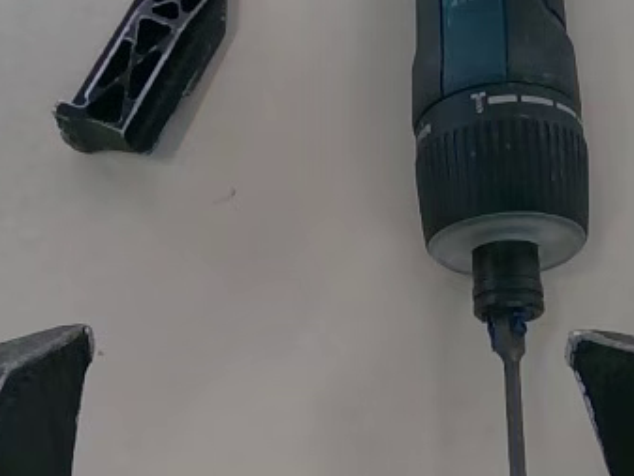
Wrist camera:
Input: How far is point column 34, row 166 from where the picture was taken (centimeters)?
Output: Point column 34, row 166 sits about 20.5 cm away.
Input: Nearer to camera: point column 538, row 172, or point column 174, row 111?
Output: It looks like point column 538, row 172 is nearer.
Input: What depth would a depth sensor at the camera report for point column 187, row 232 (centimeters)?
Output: Depth: 19.1 cm.
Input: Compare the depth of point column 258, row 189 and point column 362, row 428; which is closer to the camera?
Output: Point column 362, row 428.
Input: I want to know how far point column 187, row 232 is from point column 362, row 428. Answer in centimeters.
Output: That's roughly 6.8 cm.
